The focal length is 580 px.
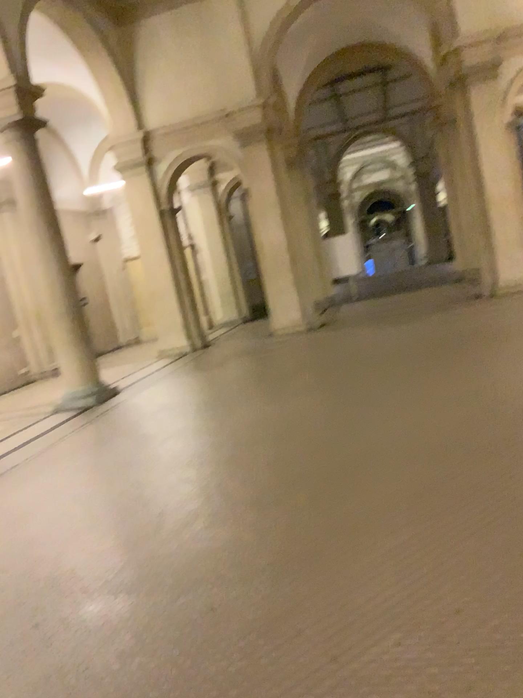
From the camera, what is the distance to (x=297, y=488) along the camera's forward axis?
3.85 meters

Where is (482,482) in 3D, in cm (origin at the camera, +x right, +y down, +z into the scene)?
(129, 82, 336)

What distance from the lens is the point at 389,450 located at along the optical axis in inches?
165

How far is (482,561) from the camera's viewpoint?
258 centimetres

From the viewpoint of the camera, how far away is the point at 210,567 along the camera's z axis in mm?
3031

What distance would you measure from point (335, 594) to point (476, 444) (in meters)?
1.84

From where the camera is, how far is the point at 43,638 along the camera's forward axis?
8.85 feet

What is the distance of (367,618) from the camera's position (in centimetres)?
233

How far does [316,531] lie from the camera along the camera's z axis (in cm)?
318

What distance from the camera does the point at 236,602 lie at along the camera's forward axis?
2645 mm

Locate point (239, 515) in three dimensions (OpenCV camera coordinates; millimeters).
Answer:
(-127, 1081, 3607)

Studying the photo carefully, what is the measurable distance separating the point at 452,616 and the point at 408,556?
19.6 inches

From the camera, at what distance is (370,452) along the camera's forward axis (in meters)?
4.21

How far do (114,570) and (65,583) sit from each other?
27cm

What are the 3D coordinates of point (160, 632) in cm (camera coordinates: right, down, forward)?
(-43, 127, 254)
